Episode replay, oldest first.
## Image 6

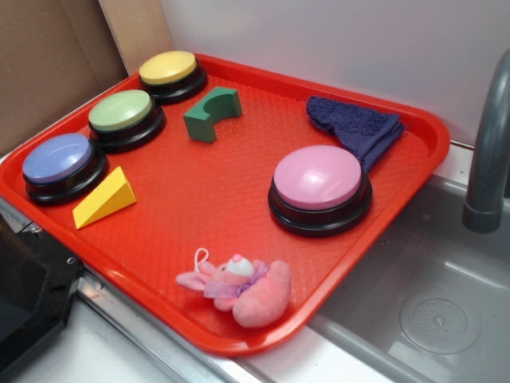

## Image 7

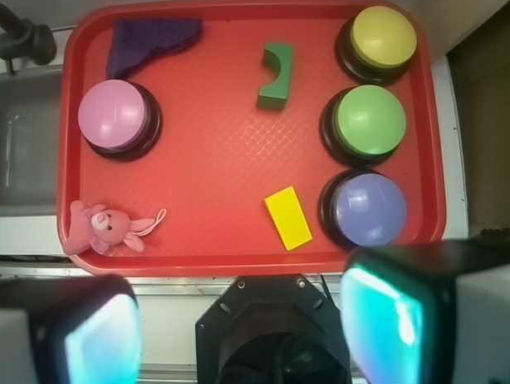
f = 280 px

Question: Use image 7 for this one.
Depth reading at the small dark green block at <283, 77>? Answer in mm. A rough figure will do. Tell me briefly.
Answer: Maybe 273 millimeters.

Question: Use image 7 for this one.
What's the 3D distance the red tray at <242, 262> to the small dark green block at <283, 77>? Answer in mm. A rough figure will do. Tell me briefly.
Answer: Around 192 millimeters, point to point.

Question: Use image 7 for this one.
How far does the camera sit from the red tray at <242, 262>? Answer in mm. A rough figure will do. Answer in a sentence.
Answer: That's 283 millimeters.

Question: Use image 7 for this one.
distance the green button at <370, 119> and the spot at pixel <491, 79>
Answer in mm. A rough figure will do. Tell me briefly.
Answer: 150 millimeters or so.

